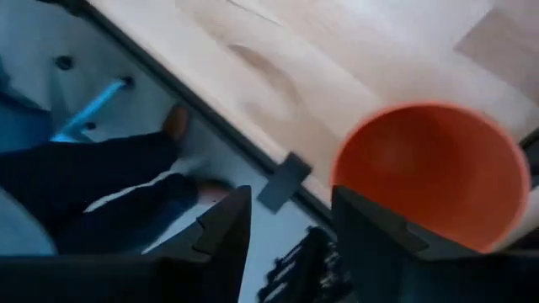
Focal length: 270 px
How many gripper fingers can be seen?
Two fingers
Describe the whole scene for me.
A wrist or gripper camera looks down at a light wooden tabletop with an orange-red bowl on it, and a small dark rectangular object is near the table's edge. Two black gripper fingers show at the bottom of the view. Beyond the table, a person's legs in dark trousers and part of what looks like a wheeled chair can be seen on a pale floor.
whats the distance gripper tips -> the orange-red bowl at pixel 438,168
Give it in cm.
15 centimeters.
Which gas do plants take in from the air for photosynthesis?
Carbon dioxide
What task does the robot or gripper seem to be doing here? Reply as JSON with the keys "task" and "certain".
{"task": "possibly moving a small dark block-like object to or from the container on the table", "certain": false}
